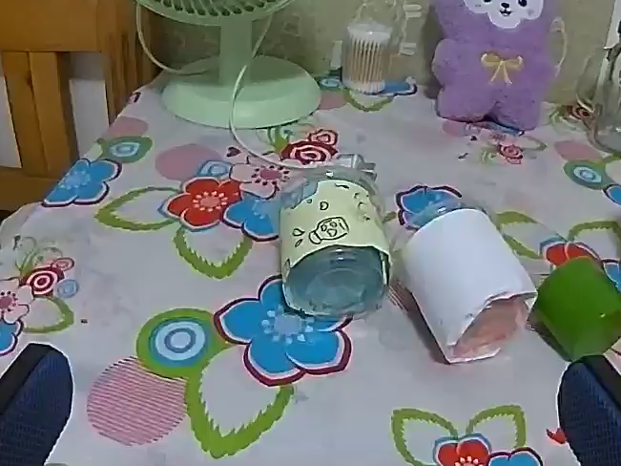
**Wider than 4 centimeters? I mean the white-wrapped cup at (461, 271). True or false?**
true

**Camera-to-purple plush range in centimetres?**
58.1 centimeters

